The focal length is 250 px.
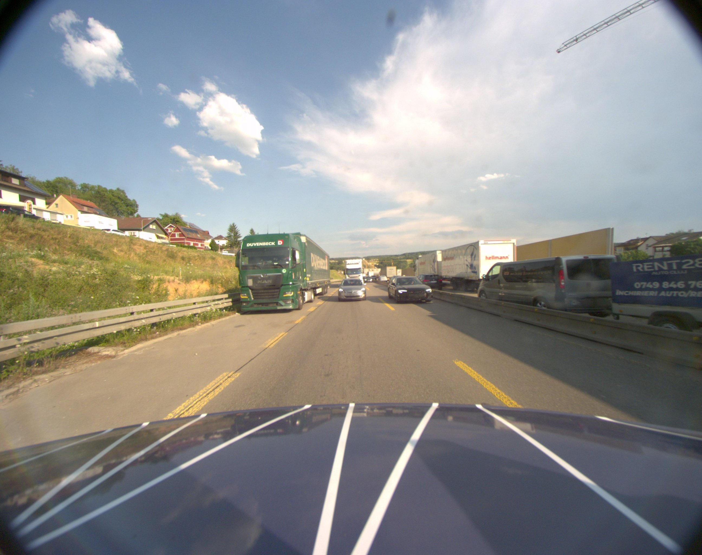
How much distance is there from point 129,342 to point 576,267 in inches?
452

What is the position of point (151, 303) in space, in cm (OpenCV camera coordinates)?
(-886, 103, 1088)

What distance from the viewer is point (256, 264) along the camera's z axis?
467 inches

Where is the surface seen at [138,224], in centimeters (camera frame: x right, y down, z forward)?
(-5645, -1458, 6504)

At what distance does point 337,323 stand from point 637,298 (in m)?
8.17

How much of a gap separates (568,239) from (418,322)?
774 inches

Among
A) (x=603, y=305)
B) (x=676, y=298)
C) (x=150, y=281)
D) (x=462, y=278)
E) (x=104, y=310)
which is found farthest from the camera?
(x=462, y=278)

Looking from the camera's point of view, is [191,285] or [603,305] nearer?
[603,305]

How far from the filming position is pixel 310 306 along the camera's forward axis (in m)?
14.1

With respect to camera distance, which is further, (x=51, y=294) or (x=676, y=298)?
(x=51, y=294)

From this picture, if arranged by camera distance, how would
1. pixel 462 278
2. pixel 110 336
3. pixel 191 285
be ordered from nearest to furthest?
pixel 110 336 < pixel 191 285 < pixel 462 278

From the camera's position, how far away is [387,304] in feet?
45.6

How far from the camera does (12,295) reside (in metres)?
7.12

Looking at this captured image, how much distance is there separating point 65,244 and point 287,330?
102 feet

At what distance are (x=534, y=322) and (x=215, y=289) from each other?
20211 millimetres

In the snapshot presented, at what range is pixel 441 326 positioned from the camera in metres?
7.78

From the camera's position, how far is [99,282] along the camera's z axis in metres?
9.82

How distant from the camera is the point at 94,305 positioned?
29.0 feet

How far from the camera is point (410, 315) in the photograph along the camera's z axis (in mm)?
10029

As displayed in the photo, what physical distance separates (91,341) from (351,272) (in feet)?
100

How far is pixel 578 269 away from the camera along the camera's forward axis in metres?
6.36

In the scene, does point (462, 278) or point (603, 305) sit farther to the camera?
point (462, 278)

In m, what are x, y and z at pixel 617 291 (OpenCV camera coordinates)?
(6.67, 0.28, 6.21)
